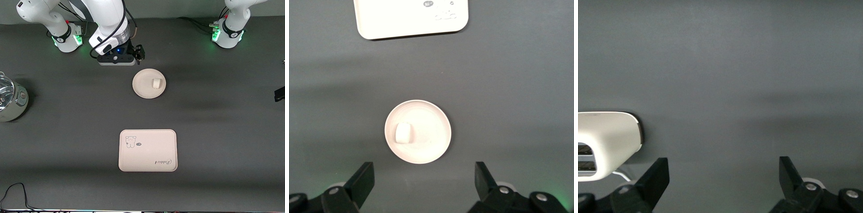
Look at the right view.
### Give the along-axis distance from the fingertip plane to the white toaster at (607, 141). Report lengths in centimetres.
27.3 cm

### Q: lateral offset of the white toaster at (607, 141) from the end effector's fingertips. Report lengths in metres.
left 0.294 m

